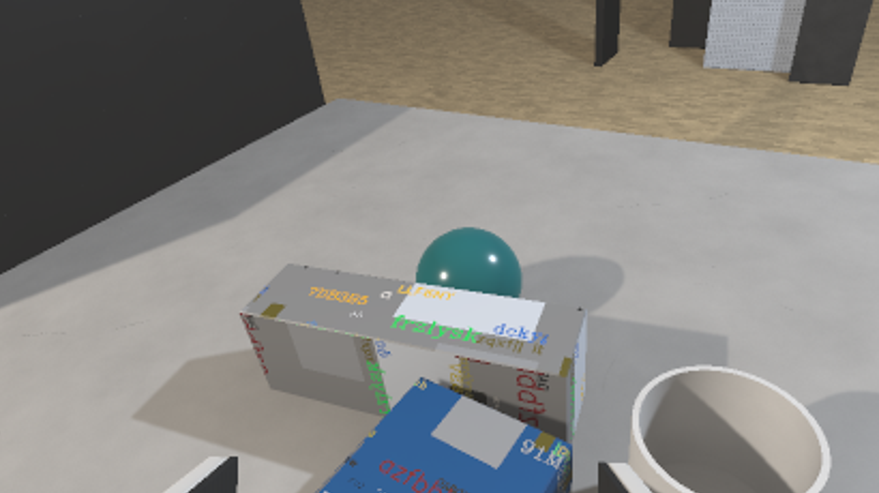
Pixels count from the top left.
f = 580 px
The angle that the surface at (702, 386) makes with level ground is 89 degrees.
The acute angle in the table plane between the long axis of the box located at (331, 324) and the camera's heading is 63 degrees.
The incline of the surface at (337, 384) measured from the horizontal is 90 degrees.
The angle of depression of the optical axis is 33 degrees.
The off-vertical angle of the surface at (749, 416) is 1 degree.
